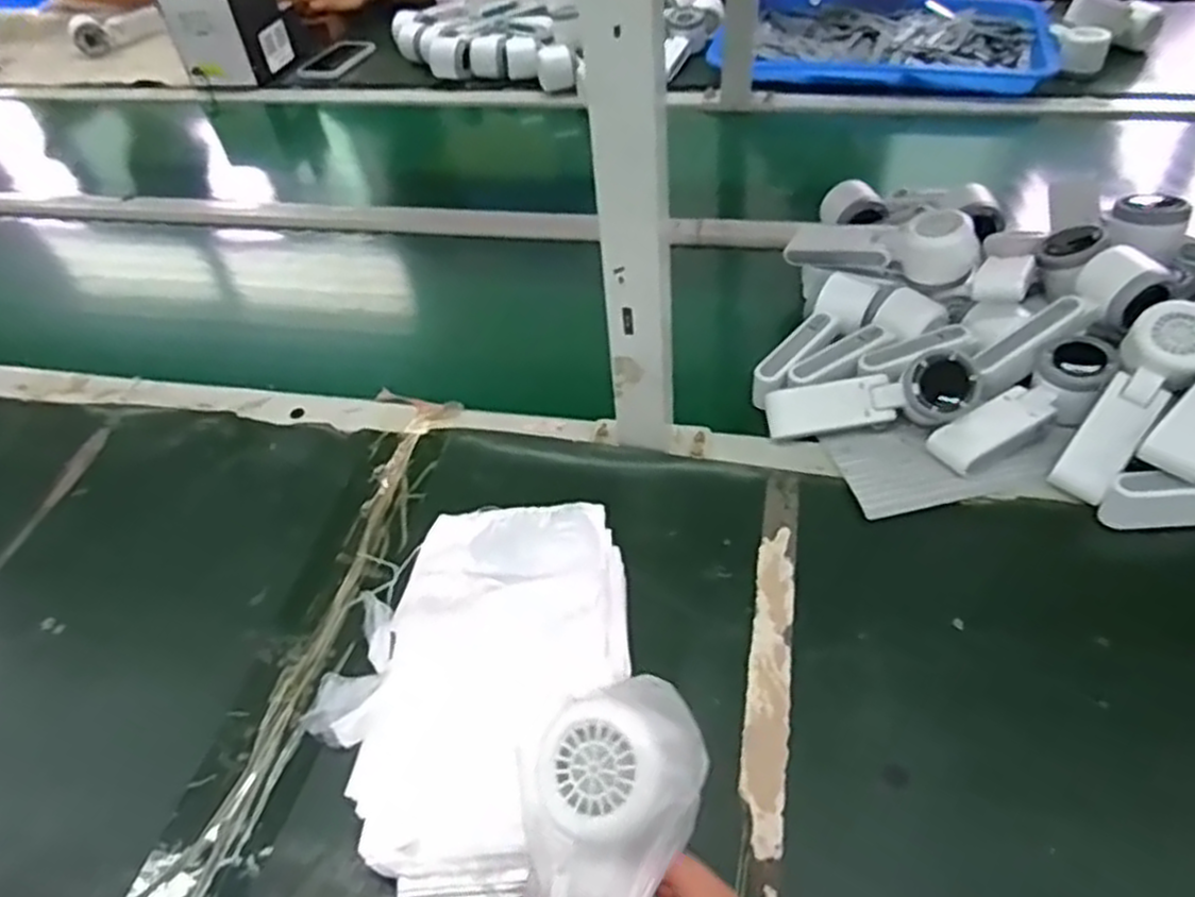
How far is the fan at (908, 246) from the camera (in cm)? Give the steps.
Edges: (783, 250), (980, 249)
Real span ~ 18.4 cm
Span in the image = sqrt((980 - 783)**2 + (250 - 249)**2) = 197 px
Focal length ~ 790 px
Depth = focal length * real span / span in the image = 790 * 18.4 / 197 = 73.8 cm
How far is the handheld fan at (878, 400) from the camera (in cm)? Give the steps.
Edges: (766, 418), (968, 366)
Real span ~ 17.0 cm
Span in the image = sqrt((968 - 766)**2 + (418 - 366)**2) = 209 px
Depth = focal length * real span / span in the image = 790 * 17.0 / 209 = 64.3 cm
